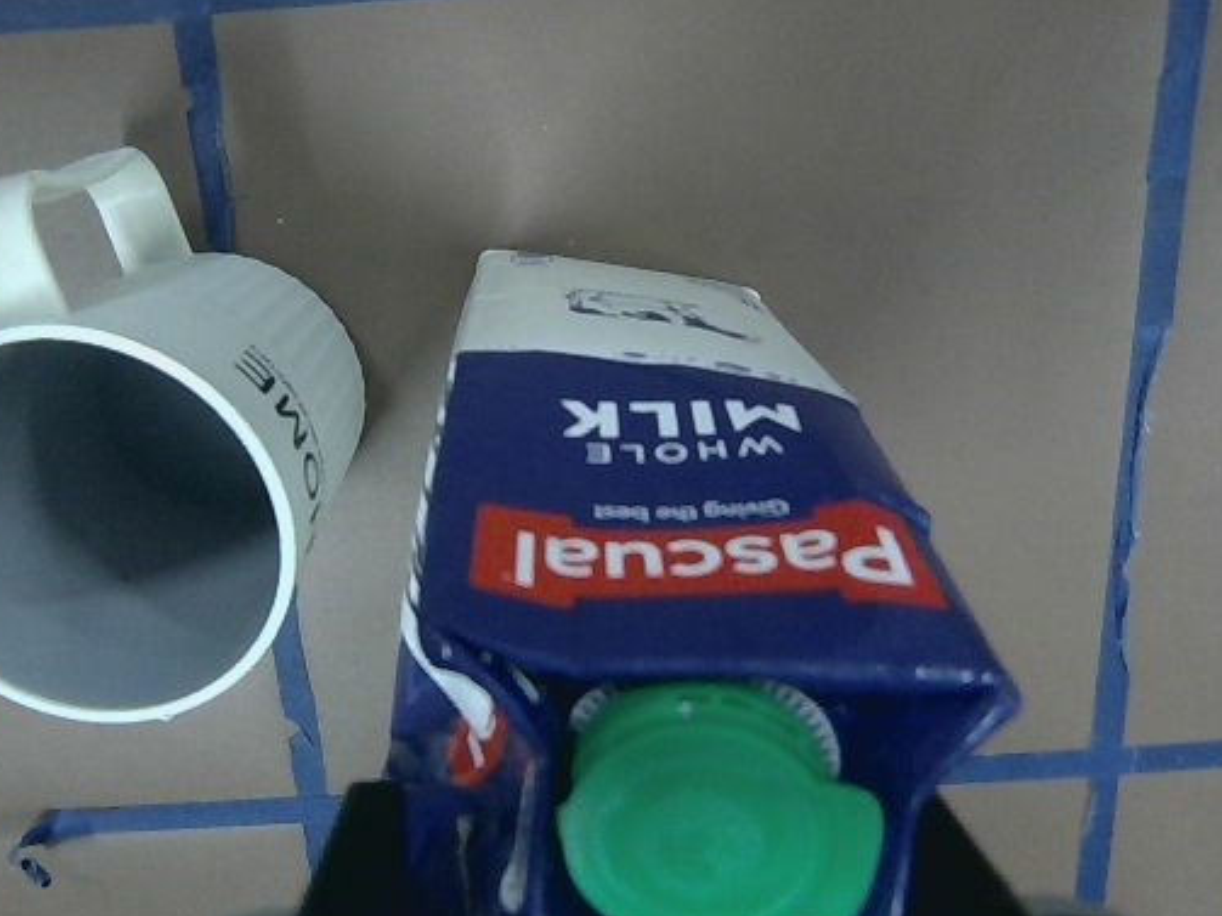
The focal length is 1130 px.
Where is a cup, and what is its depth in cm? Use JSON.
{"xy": [105, 477], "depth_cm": 29.5}
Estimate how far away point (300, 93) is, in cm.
28.5
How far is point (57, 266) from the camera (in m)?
0.30
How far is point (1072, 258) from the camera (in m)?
0.30
